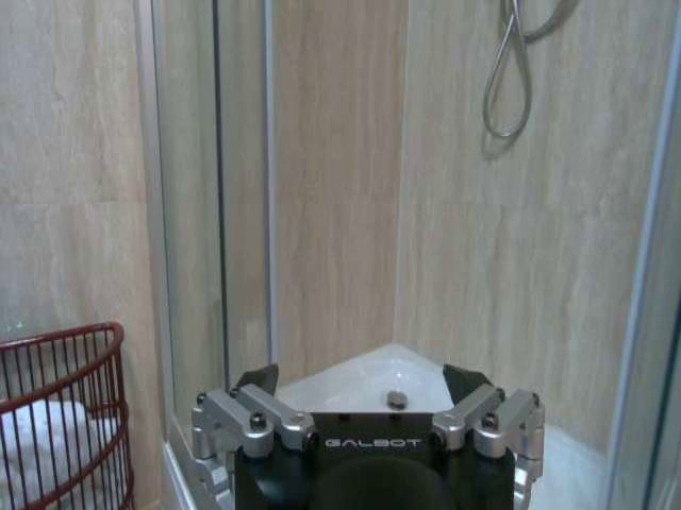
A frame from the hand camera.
the hamper at pixel (67, 356) z-depth (cm) ... 72.1
range to the towel at pixel (43, 446) (cm) ... 56.2
farthest of pixel (246, 338) and pixel (106, 255) ... pixel (106, 255)
viewer distance to pixel (14, 473) (cm) ... 53.7
pixel (358, 162) depth value (cm) ... 118.7
pixel (264, 434) z-depth (cm) ... 12.9
